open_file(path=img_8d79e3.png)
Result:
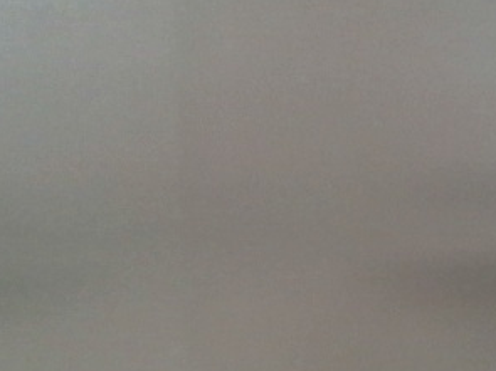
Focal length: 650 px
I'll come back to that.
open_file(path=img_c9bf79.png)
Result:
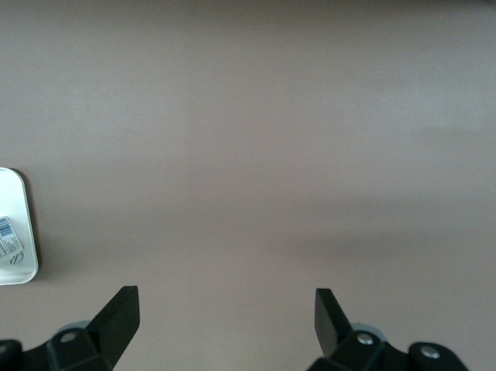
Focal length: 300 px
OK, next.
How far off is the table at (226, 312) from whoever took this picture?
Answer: about 23 inches
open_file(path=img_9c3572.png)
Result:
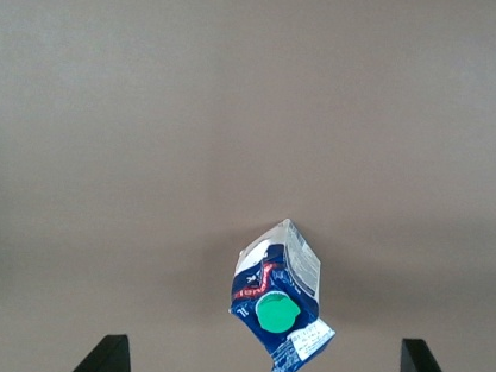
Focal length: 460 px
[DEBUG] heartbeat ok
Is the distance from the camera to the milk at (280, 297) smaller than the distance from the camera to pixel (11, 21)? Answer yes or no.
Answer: yes
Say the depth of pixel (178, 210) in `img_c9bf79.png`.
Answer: about 22 inches
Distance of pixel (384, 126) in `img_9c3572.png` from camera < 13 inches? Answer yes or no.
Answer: no
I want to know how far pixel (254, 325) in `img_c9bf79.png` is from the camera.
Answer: about 24 inches
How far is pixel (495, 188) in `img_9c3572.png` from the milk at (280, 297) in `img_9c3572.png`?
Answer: about 13 inches
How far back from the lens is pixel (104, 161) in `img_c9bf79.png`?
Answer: about 21 inches
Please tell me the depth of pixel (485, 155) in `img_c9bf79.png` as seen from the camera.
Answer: about 22 inches
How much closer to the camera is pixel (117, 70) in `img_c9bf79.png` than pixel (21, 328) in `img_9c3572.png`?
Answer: 3 inches
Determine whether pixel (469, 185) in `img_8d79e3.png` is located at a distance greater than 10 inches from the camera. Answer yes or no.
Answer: yes
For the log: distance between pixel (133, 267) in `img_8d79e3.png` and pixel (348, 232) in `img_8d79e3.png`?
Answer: about 7 inches
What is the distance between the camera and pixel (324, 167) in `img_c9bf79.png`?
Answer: about 22 inches
